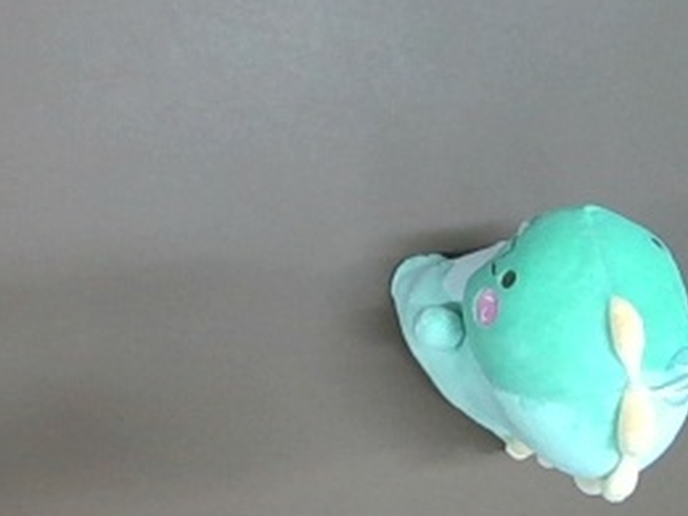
Q: Find the distance between the spot at x=646, y=30 and the camera. No need to be exact.
A: about 62 cm
Q: How much distance separates the camera from the spot at x=27, y=3? No need to be exact.
A: about 56 cm
Q: Please compute the straight-line distance between the spot at x=609, y=197 and the spot at x=607, y=512. No need to be exact.
A: about 19 cm
